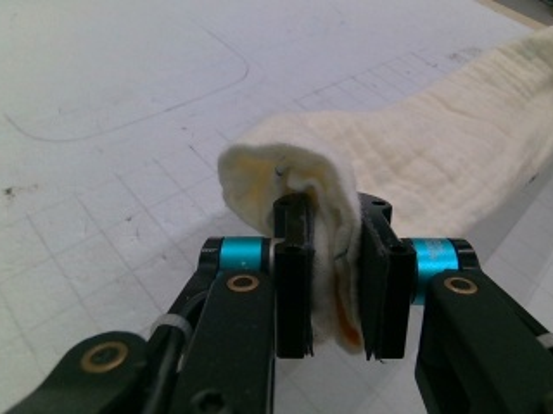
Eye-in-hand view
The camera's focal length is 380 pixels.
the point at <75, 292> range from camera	14.2 centimeters
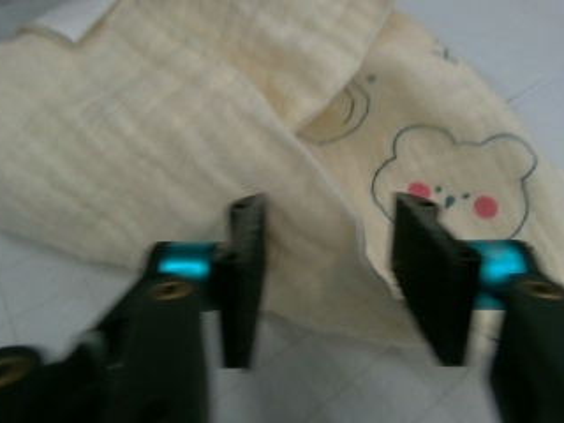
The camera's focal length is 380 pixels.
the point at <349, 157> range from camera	16.4 centimeters
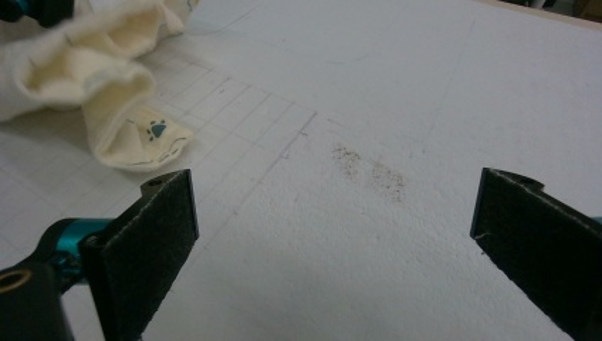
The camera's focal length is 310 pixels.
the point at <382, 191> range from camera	17.8 centimeters
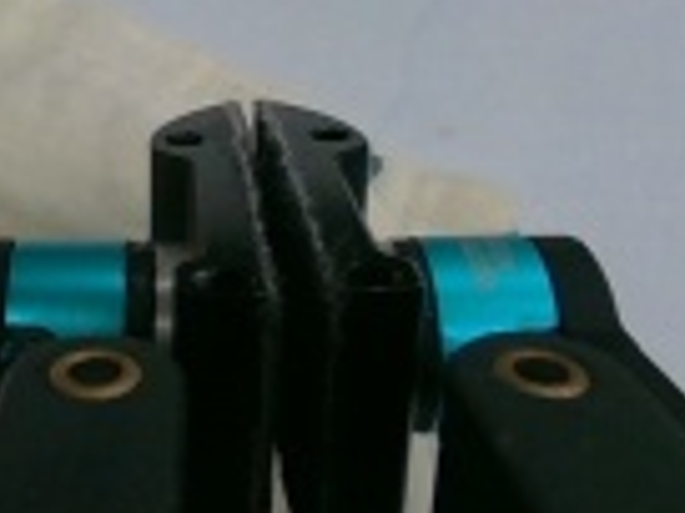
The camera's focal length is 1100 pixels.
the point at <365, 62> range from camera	16.1 centimeters
